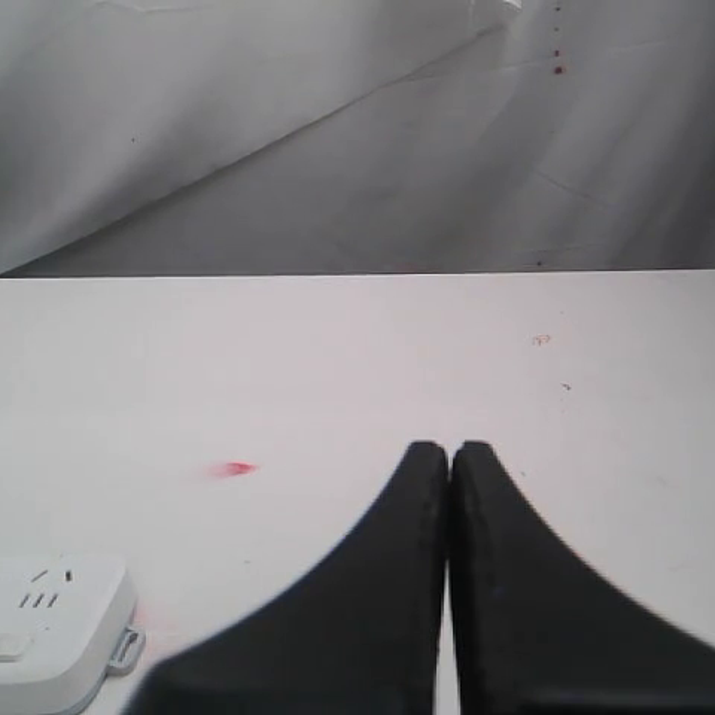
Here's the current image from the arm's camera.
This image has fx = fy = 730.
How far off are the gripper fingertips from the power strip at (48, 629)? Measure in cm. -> 26.7
